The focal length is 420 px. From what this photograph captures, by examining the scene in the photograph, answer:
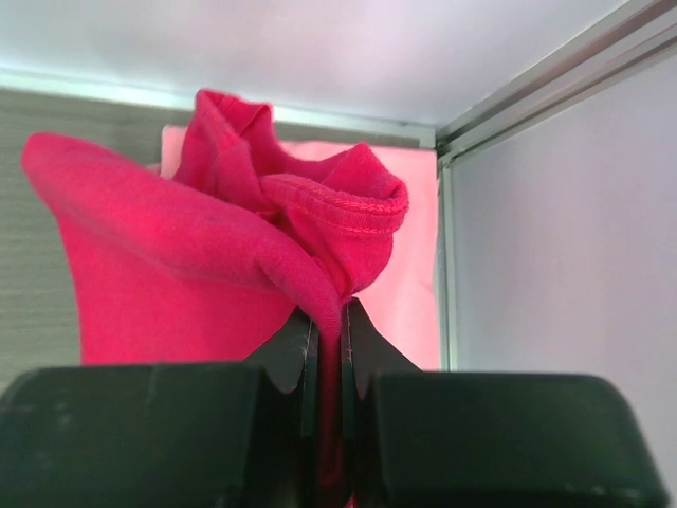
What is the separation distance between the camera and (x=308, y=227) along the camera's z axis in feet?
0.44

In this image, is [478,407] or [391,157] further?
[391,157]

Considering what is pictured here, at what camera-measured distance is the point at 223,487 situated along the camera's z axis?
34mm

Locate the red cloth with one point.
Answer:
(202, 254)

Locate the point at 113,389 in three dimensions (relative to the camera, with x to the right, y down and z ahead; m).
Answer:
(-0.018, 0.011, 0.034)

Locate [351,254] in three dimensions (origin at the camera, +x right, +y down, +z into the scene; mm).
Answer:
(3, 0, 125)

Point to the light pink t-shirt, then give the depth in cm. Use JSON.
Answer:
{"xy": [399, 265], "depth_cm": 36.0}

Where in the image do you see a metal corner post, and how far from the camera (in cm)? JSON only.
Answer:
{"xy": [549, 85], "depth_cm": 30.6}

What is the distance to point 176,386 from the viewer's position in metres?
0.03

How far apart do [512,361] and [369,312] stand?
0.13 metres

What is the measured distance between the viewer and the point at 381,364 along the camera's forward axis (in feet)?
0.28

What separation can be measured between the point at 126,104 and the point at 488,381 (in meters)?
0.35

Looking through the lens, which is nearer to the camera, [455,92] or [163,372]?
[163,372]

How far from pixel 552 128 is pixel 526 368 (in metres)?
0.19

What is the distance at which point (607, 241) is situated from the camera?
0.896ft

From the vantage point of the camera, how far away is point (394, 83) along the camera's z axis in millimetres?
329

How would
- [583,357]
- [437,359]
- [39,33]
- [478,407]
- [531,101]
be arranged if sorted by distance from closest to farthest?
[478,407] → [39,33] → [583,357] → [531,101] → [437,359]

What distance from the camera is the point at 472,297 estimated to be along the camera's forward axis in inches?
15.86

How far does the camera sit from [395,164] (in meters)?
0.36

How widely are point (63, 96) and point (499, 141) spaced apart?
1.158ft
